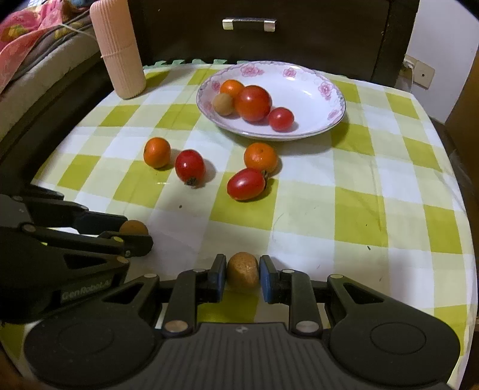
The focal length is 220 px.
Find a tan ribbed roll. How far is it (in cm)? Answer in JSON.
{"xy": [125, 61], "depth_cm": 25.3}
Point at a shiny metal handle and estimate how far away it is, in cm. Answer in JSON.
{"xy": [230, 23], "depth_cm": 28.3}
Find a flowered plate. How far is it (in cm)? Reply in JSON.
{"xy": [316, 103], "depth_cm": 26.5}
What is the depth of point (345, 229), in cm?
18.6
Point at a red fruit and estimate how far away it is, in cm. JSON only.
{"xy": [190, 168], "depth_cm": 20.3}
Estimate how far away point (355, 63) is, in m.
0.29
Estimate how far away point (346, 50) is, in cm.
28.1
